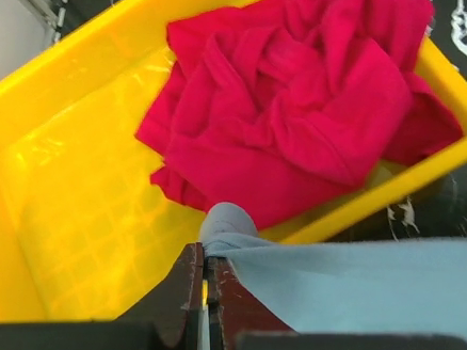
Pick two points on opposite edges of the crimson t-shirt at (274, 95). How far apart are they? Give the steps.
Actual size ≈ 21.9 cm
Edge pixels: (152, 149), (428, 28)
Size in pixels = √((428 - 152)² + (149 - 28)²) = 301 px
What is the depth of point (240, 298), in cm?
9.8
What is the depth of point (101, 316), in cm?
34.5
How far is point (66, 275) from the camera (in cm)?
35.9
